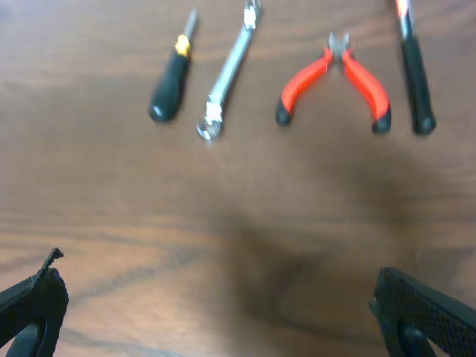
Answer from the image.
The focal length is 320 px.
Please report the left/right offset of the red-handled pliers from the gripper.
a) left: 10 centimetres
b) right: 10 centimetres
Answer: b
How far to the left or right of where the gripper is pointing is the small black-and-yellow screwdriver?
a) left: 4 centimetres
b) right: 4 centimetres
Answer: a
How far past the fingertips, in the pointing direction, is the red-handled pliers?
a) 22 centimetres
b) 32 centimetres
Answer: a
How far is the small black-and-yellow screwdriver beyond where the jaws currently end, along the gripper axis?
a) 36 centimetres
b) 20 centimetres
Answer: b
